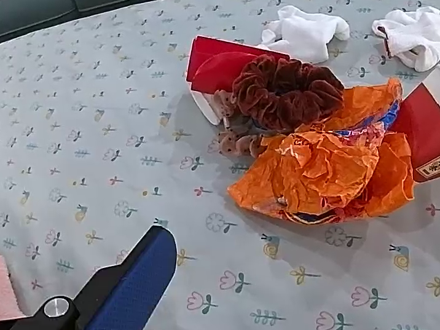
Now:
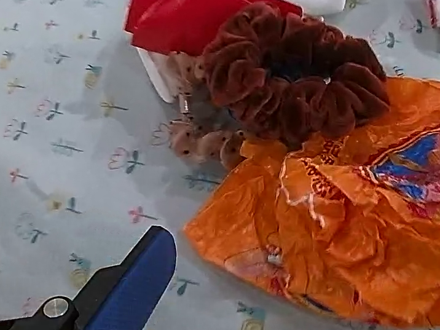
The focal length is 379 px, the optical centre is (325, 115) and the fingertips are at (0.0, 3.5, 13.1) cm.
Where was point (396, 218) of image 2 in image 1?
[334, 147]
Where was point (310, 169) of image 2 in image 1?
[294, 136]
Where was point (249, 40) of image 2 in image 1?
[256, 74]
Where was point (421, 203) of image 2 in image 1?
[346, 138]
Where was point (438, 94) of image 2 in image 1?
[378, 92]
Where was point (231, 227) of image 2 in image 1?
[257, 187]
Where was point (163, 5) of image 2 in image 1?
[208, 63]
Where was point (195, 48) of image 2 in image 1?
[229, 86]
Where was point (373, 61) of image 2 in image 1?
[333, 78]
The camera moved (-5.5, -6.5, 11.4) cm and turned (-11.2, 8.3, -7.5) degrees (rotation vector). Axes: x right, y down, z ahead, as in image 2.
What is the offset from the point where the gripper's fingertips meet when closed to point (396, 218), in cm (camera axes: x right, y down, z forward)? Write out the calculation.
In image 1: (334, 147)
Lens distortion: small
Corrected for the turn = (334, 147) rotated by (11.2, -8.3, 7.5) degrees = (279, 70)
Parallax in y = 70 - 218 = -148 px
Pixels from centre = 70 - 115 = -45 px
Depth = (focal length * move down - pixels from centre * move ahead) / parallax = (379 * (-6.5) - (-45) * 11.4) / (-148) = (-2463.5 - (-513)) / (-148) = -1950.5 / (-148) = 13.2 cm
Right of the camera ~ 2.6 cm
Down from the camera ~ 3.8 cm
Offset = (right, down, depth) - fingertips = (2.6, 3.8, 13.2) - (0.0, 3.5, 13.1) = (2.6, 0.3, 0.1) cm
Between the fingers? maybe
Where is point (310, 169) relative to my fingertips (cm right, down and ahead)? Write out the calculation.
In image 1: (294, 136)
Lens distortion: small
Corrected for the turn = (294, 136) rotated by (11.2, -8.3, 7.5) degrees = (239, 53)
Parallax in y = 53 - 169 = -116 px
Pixels from centre = 53 - 115 = -62 px
Depth = (focal length * move down - pixels from centre * move ahead) / parallax = (379 * (-6.5) - (-62) * 11.4) / (-116) = (-2463.5 - (-706.8)) / (-116) = -1756.7 / (-116) = 15.1 cm
Right of the camera = (x - centre x) * depth / focal length = (310 - 325) * 15.1 / 379 = -0.6 cm
Down from the camera = (y - centre y) * depth / focal length = (169 - 115) * 15.1 / 379 = 2.2 cm
Offset = (right, down, depth) - fingertips = (-0.6, 2.2, 15.1) - (0.0, 3.5, 13.1) = (-0.6, -1.3, 2.0) cm
Between the fingers? no
